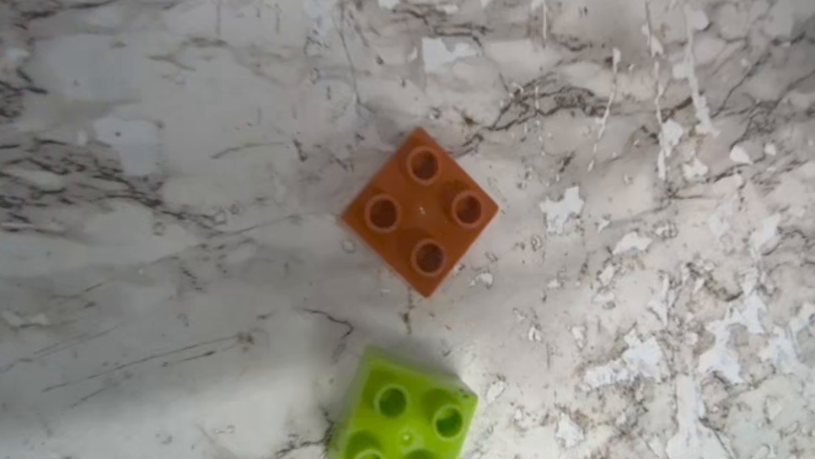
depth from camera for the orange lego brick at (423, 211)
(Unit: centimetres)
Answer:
14.9 cm.
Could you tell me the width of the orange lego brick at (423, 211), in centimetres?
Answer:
3.1 cm.
